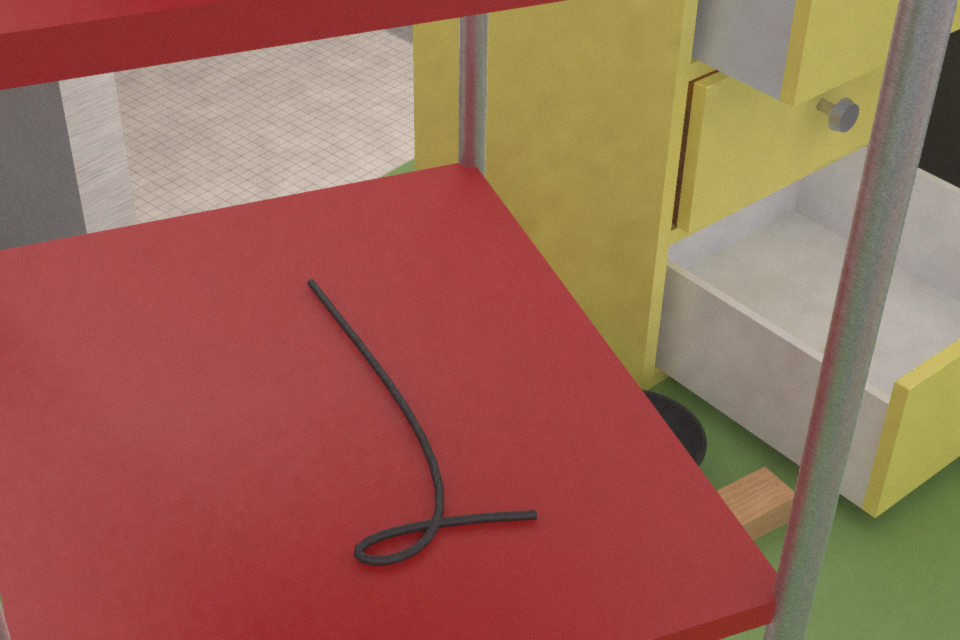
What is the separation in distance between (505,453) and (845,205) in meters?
0.749

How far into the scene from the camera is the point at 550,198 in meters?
1.155

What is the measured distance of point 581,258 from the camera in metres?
1.153

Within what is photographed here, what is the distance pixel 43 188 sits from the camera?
7.389 ft

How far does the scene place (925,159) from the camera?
1540mm

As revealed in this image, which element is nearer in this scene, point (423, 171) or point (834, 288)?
point (423, 171)

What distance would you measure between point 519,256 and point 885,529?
1.421ft

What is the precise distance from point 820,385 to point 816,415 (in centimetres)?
1.3

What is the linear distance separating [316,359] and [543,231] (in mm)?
507

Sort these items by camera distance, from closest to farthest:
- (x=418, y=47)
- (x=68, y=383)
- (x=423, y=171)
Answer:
(x=68, y=383) → (x=423, y=171) → (x=418, y=47)

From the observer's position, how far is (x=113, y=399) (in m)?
0.675

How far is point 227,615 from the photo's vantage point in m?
0.571

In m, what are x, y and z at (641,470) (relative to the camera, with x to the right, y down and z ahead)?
(0.074, 0.069, 0.642)

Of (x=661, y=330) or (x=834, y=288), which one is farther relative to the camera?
(x=834, y=288)

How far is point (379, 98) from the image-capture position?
3049 millimetres

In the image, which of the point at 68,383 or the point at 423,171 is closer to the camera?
the point at 68,383

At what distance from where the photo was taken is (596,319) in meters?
1.170

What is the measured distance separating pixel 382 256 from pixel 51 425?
0.668 feet

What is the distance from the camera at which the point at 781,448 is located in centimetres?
108.7

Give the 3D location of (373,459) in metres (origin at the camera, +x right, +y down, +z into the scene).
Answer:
(-0.049, 0.064, 0.645)

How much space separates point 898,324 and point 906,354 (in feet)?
0.135

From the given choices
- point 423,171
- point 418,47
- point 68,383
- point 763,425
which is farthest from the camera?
point 418,47

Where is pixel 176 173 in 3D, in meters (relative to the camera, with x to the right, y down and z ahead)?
(-0.602, -0.291, 2.794)
